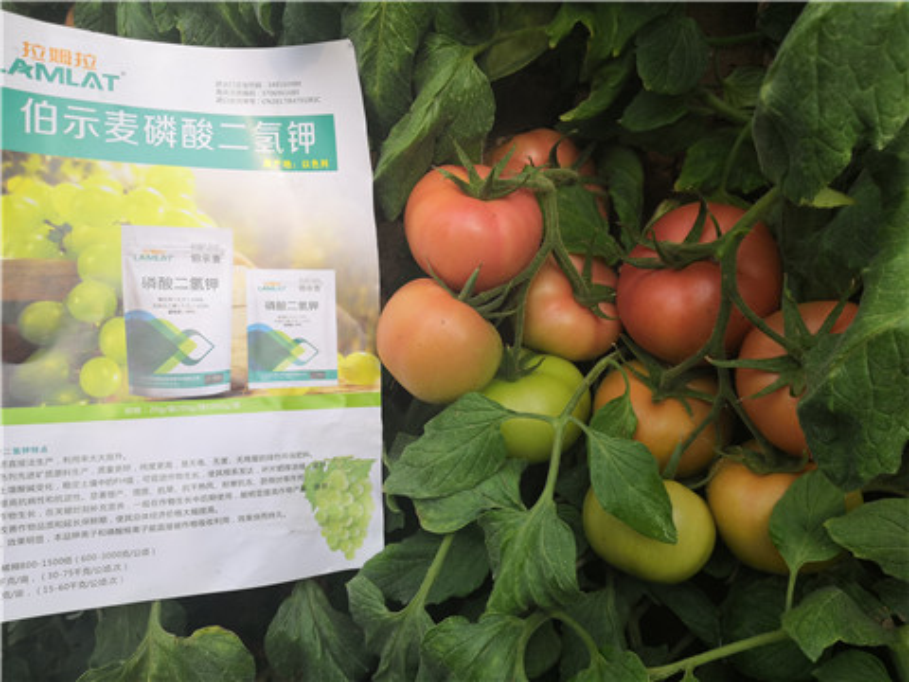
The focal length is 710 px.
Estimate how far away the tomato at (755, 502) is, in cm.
41.0
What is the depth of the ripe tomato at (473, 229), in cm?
41.0
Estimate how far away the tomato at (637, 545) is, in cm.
42.5
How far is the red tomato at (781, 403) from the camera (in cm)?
39.0
